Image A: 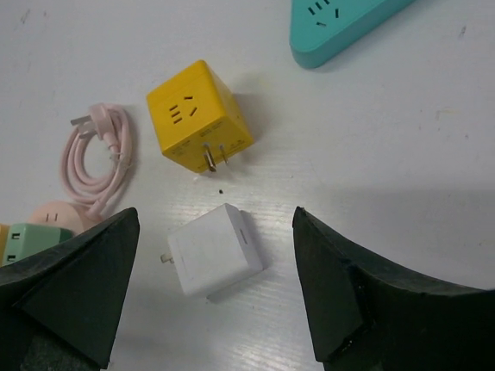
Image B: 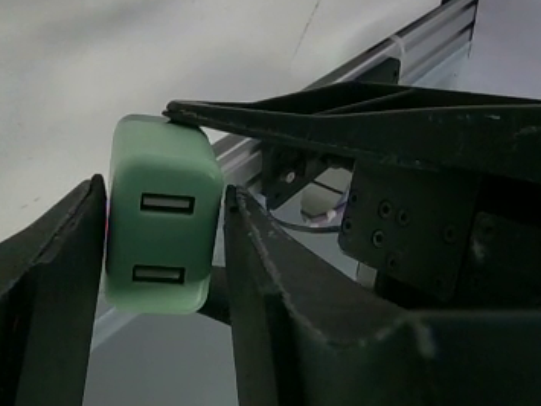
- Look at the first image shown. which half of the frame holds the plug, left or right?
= left
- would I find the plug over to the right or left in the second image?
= left
